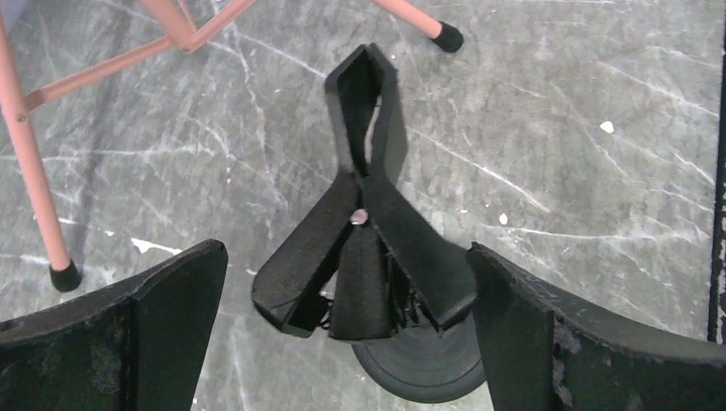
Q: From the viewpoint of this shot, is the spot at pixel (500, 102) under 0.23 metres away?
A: No.
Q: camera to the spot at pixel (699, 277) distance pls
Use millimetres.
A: Somewhere near 284 millimetres.
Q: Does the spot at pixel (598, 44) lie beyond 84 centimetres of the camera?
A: No.
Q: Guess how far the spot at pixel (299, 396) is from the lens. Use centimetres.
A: Close to 30.8 centimetres.
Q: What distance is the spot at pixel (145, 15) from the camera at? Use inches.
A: About 18.1 inches.
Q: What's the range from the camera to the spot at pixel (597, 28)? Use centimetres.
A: About 35.4 centimetres.
